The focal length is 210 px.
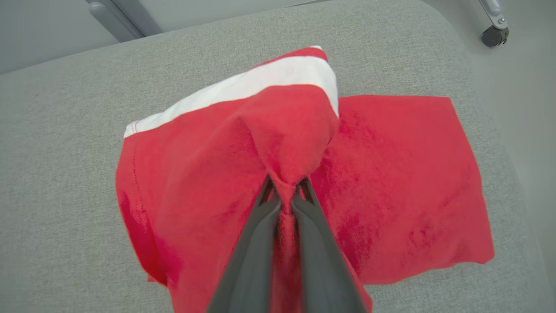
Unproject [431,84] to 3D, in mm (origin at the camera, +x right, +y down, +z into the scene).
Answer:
(138, -63, 189)

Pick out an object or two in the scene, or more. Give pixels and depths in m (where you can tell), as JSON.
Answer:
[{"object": "padded grey woven worktop", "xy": [57, 152], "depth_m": 0.183}, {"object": "garment", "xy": [195, 182]}]

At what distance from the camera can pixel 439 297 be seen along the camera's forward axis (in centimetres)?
16.3

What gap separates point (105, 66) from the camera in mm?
199

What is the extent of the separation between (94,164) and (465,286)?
0.32 meters

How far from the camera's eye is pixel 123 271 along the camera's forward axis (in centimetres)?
16.5

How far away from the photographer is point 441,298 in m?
0.16

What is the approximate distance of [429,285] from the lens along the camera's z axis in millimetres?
165

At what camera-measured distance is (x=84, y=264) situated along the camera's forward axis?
0.17m

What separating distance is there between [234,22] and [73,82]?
165mm

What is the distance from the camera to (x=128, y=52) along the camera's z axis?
7.96 inches

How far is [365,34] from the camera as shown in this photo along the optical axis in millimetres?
200

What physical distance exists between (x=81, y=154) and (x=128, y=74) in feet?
0.27

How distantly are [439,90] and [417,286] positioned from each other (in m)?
0.17

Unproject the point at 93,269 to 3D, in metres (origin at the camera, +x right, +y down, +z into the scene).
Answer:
(-0.148, 0.092, 0.166)
